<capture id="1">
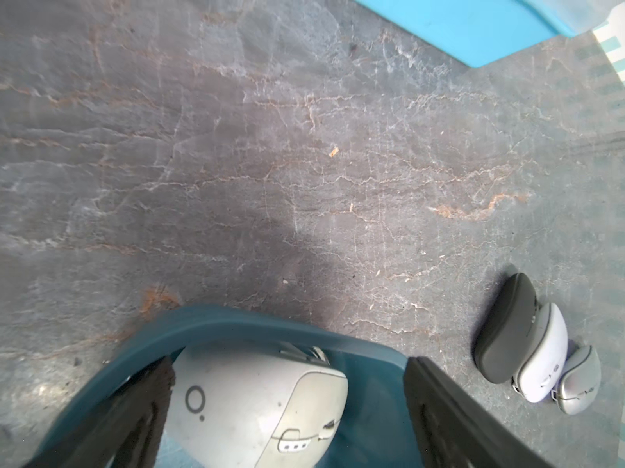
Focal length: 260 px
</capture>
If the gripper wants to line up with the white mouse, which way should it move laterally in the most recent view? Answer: right
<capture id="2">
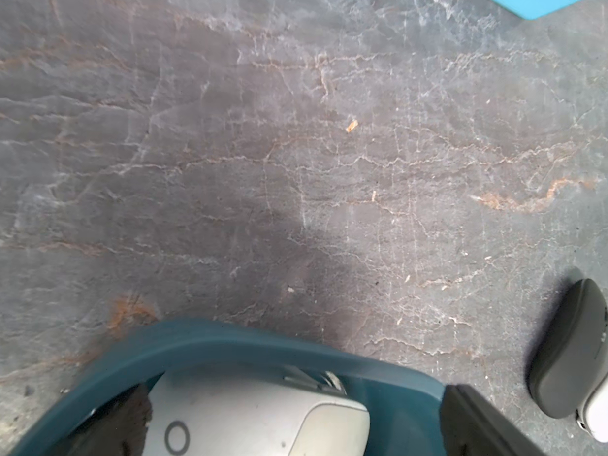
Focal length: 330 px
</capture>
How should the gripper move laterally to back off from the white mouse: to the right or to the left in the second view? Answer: left
